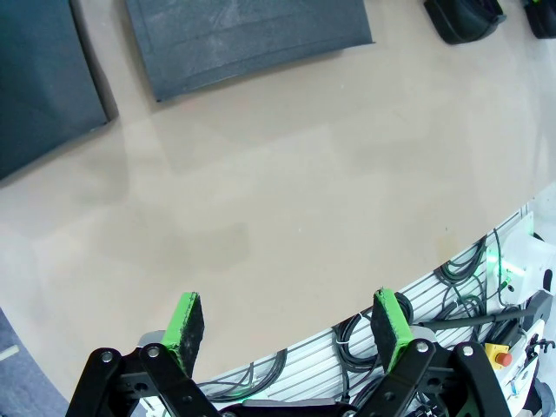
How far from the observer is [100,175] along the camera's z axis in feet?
0.936

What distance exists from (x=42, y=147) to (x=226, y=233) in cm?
20.5

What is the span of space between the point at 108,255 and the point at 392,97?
37.7cm

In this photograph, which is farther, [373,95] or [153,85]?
[373,95]

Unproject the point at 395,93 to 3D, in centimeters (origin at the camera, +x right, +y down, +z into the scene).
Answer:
(14.7, -14.7, 35.2)

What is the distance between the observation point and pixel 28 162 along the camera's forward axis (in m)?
0.211

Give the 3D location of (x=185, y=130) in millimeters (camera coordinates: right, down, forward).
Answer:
(-92, -82, 301)

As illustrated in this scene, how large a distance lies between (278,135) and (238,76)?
7.5cm

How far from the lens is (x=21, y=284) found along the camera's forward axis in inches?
10.87

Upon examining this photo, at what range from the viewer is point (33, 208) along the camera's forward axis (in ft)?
0.884

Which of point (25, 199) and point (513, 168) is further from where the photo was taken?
point (513, 168)

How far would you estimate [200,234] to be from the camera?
323 mm

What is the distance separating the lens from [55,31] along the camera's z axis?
177 millimetres

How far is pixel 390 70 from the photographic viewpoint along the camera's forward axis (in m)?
0.345

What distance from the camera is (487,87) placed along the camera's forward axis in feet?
1.287

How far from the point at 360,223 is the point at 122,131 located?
288mm

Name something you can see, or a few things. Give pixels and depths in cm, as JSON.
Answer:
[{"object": "beige table", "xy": [287, 191], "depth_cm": 33.9}, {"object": "black shoe", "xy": [465, 18], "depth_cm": 30.1}, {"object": "flat black stand", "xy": [253, 35], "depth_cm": 23.9}, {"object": "red button", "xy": [500, 356], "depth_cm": 63.6}]

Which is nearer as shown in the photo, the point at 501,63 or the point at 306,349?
the point at 501,63
